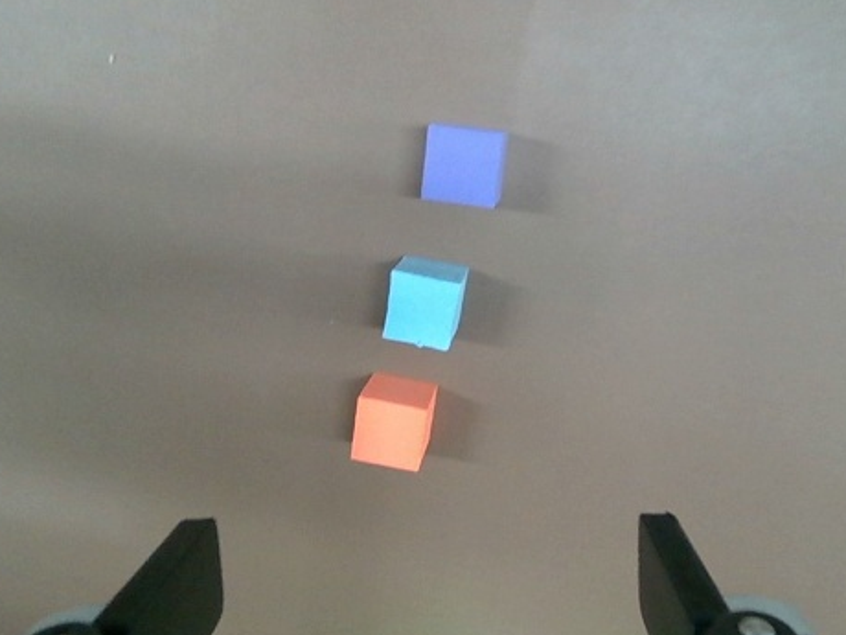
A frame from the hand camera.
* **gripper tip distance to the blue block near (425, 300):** 43 cm.
